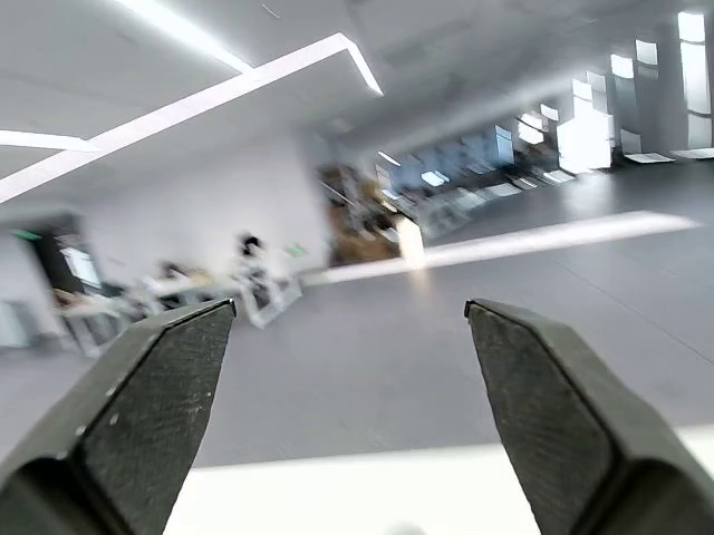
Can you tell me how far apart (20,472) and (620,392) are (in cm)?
9.1

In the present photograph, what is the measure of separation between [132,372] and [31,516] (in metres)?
0.02

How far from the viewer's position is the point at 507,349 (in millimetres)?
79

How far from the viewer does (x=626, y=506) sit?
1.91 inches

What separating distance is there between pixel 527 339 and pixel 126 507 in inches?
3.19

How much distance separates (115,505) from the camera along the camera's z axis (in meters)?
0.06

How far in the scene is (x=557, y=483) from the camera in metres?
0.06

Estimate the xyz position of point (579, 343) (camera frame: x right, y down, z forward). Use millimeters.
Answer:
(43, 10, 65)

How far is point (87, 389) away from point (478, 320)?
8.9 centimetres

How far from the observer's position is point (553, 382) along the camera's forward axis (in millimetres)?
61

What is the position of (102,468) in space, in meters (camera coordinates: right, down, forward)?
(-0.041, 0.029, 0.055)

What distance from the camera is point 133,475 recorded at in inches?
2.39

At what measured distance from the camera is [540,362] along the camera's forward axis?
66 millimetres

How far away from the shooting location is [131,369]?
0.204 ft

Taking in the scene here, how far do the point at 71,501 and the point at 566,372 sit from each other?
84 millimetres

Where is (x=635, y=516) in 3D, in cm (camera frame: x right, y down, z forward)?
(4.0, 3.2, 4.7)

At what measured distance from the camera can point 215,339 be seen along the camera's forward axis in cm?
9.2
